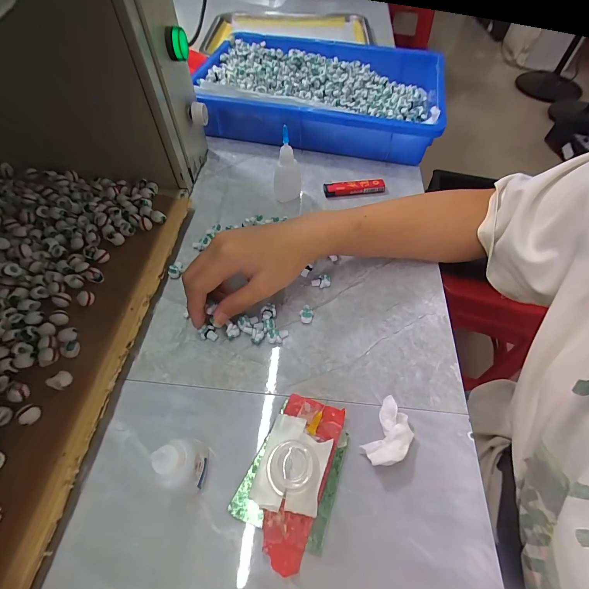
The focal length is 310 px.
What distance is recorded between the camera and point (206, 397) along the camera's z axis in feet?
0.85

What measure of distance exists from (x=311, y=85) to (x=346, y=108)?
75 mm

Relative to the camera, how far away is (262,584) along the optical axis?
19.6cm

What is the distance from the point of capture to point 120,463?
234 millimetres

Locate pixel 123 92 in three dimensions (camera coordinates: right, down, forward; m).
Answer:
(-0.168, -0.199, 0.303)

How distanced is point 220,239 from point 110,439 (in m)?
0.18

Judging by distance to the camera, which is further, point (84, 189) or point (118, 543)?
point (84, 189)

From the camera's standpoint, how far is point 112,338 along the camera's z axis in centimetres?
27.3

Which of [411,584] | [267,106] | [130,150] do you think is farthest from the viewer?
[267,106]

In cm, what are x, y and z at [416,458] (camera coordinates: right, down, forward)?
(9.3, 12.5, 23.5)

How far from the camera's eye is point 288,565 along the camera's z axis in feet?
0.65

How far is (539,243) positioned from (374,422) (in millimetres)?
205

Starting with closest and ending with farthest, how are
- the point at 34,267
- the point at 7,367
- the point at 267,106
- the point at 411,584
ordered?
the point at 411,584, the point at 7,367, the point at 34,267, the point at 267,106

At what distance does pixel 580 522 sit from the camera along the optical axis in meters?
0.17

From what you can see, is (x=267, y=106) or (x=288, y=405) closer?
(x=288, y=405)

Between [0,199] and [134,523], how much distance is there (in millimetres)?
375

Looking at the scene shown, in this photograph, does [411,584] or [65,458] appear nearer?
[411,584]

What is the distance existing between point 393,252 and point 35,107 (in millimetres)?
416

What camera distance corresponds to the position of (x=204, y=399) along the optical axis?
0.850 ft

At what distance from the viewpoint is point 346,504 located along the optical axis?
219mm

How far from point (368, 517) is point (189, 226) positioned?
337 millimetres

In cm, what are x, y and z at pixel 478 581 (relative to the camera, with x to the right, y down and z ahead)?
(11.7, 18.2, 19.6)

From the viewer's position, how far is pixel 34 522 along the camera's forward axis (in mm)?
202
